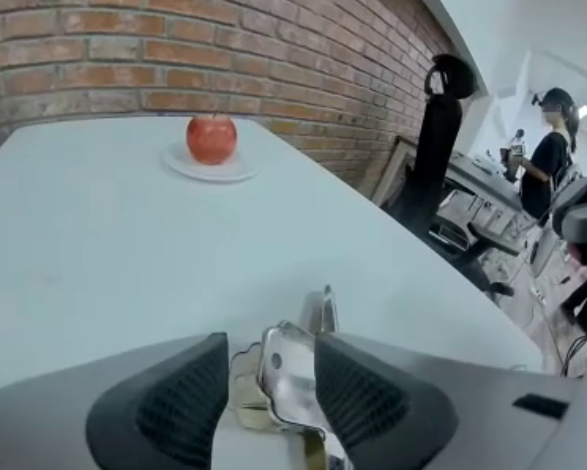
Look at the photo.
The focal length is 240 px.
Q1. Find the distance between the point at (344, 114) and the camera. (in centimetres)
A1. 93.6 centimetres

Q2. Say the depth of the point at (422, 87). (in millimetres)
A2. 1182 millimetres

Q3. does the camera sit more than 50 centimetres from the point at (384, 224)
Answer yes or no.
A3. no

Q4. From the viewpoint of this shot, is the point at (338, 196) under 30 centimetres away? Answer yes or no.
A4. no

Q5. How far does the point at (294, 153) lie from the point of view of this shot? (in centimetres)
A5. 50.8 centimetres

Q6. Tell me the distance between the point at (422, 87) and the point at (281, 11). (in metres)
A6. 1.063 metres

